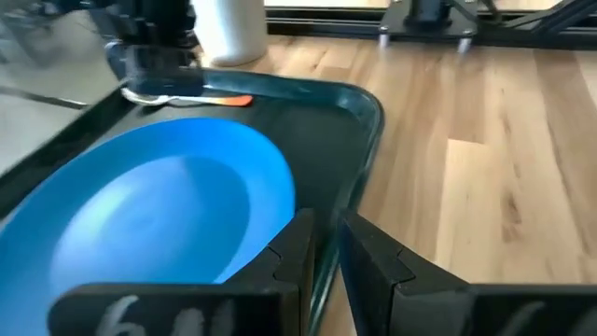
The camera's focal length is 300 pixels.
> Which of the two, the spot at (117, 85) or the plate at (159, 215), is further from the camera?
spot at (117, 85)
